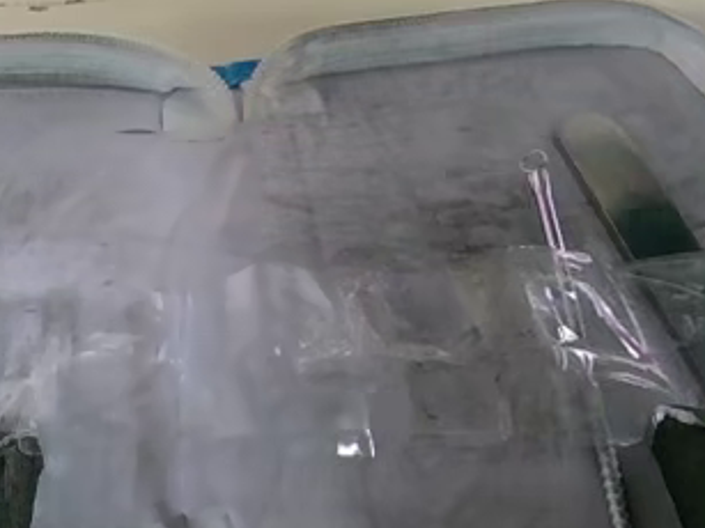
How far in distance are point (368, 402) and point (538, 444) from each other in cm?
2.0

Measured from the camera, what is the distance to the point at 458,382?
0.370ft

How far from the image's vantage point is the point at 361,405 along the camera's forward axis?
110 mm

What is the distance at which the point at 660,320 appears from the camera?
0.123 meters

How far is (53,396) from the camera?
10.7 cm

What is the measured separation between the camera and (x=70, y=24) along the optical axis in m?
0.191

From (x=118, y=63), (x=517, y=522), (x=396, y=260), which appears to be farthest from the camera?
(x=118, y=63)

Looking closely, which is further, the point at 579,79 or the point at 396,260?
the point at 579,79

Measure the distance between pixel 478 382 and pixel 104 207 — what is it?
0.205 ft

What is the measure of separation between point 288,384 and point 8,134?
0.238 feet

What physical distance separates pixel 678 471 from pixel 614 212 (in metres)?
0.052

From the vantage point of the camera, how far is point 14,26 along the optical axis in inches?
7.51

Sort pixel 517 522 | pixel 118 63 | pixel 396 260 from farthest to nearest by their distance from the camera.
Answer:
pixel 118 63 → pixel 396 260 → pixel 517 522

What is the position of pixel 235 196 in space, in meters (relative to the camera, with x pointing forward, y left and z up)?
(0.140, 0.018, 0.010)

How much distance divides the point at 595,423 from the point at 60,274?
0.073m

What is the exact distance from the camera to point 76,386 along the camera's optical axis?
0.108 meters

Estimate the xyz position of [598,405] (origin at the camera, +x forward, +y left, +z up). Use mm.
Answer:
(111, -29, -17)

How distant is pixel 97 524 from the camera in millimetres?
96

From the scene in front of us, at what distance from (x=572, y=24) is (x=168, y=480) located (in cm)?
11.8

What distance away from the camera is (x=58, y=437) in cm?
10.3

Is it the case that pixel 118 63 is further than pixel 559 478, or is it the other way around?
pixel 118 63

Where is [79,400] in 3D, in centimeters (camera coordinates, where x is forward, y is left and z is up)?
(10.7, 3.3, -1.7)

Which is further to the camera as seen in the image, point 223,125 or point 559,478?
point 223,125
